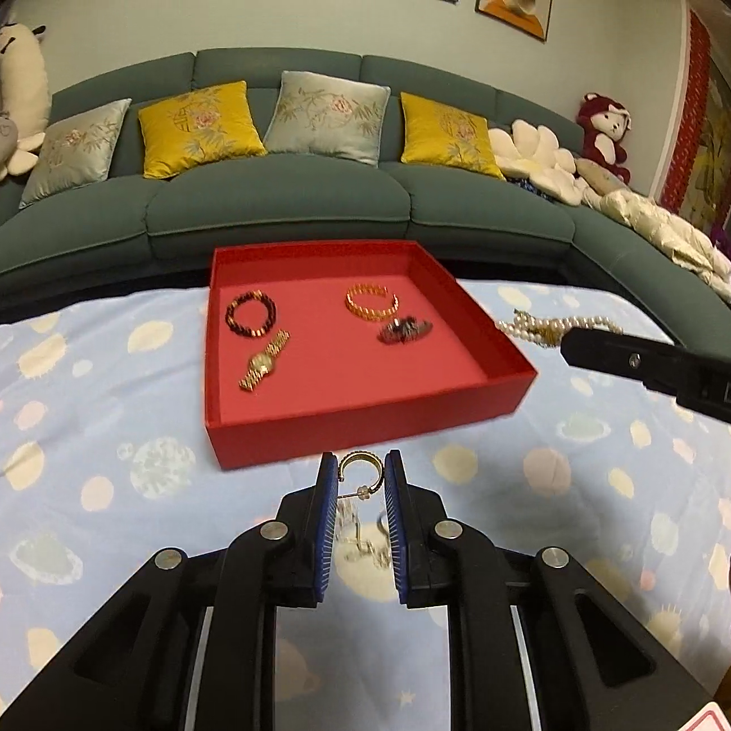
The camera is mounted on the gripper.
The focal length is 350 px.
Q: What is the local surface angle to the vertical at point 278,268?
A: 4 degrees.
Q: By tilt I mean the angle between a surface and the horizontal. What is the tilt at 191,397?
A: 0 degrees.
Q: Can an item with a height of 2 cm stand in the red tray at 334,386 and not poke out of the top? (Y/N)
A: Y.
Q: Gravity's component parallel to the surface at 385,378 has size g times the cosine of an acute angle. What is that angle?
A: 89 degrees.
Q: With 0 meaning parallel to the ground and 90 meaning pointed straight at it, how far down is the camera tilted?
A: 42 degrees.
